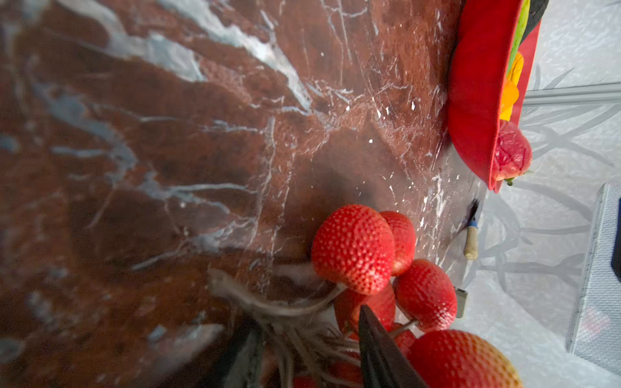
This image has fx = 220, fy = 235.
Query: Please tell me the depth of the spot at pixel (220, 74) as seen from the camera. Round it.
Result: I'd estimate 3 inches.
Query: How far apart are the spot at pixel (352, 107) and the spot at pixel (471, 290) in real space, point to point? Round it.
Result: roughly 30 inches
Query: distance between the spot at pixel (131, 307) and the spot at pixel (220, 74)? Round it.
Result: About 3 inches.
